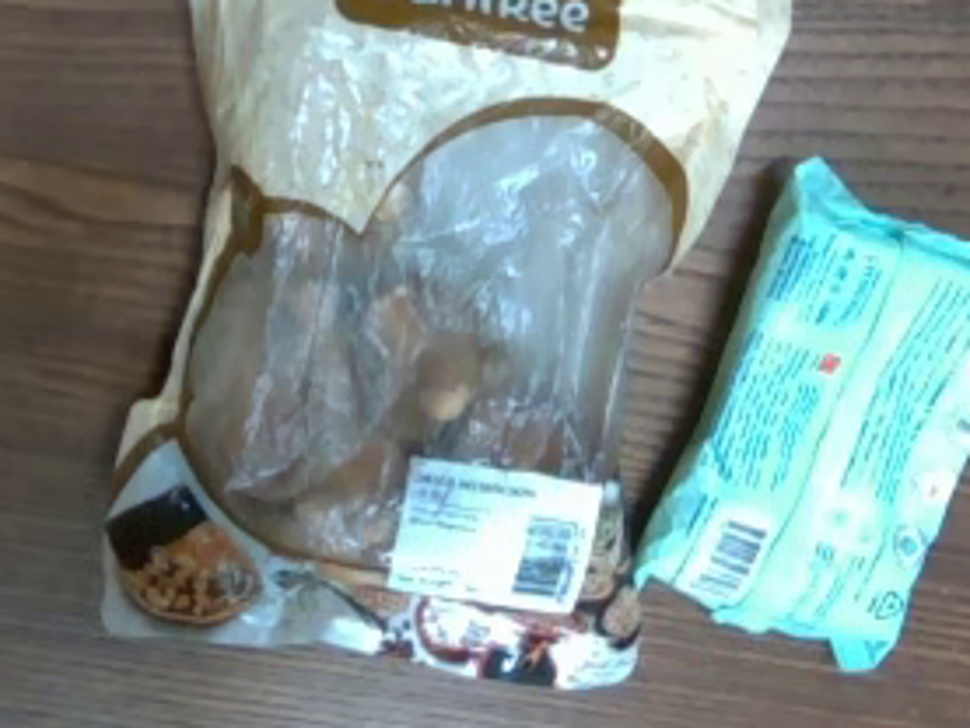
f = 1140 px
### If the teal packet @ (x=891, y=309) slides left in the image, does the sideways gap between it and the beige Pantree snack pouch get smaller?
yes

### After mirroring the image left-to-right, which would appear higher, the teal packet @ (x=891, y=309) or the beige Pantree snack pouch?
the beige Pantree snack pouch

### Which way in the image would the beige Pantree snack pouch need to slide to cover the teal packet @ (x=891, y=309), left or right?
right

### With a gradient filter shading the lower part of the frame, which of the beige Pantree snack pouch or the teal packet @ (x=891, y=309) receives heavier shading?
the teal packet

